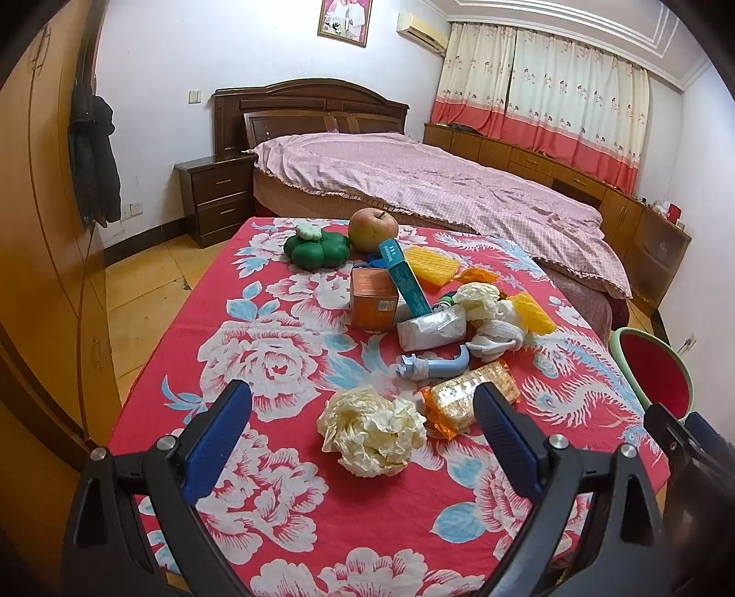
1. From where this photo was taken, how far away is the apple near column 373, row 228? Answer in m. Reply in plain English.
It's 0.385 meters away.
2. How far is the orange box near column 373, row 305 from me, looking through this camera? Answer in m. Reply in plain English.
Close to 0.271 meters.
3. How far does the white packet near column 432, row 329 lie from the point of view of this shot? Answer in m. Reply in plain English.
About 0.260 meters.
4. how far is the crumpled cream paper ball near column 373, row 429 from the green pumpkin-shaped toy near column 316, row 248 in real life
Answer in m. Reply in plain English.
It's about 0.266 meters.
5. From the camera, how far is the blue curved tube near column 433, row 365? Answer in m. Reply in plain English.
0.237 meters or so.
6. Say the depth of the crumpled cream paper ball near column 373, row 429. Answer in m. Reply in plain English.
Somewhere near 0.155 meters.
